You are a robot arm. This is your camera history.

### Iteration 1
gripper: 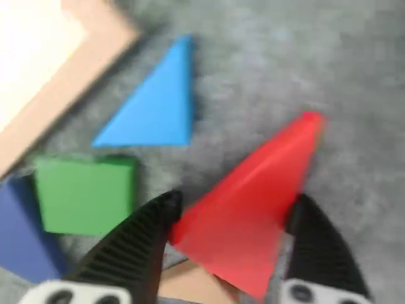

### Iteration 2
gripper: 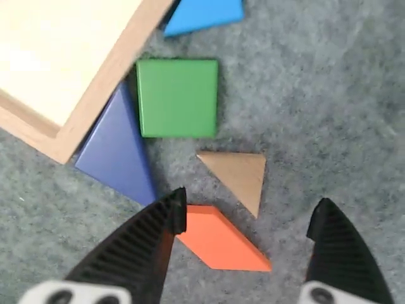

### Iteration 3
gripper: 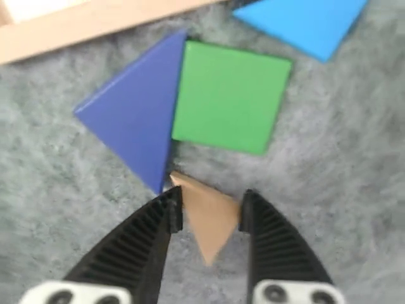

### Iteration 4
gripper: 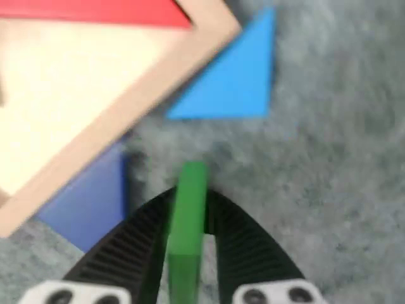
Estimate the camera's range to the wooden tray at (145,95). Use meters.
0.093 m
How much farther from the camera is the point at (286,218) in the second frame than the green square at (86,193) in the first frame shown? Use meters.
0.052 m
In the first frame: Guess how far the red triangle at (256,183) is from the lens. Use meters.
0.097 m
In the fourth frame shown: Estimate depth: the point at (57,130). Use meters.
0.106 m
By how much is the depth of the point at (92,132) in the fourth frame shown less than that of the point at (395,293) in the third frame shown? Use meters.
0.044 m
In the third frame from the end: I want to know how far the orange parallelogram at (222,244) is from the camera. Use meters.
0.157 m
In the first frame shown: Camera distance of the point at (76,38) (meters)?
0.085 m
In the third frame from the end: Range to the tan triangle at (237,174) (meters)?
0.147 m
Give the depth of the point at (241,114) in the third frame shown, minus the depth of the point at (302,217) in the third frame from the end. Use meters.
-0.058 m
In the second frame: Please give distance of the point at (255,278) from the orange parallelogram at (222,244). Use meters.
0.038 m
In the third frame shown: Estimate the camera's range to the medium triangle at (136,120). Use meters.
0.101 m
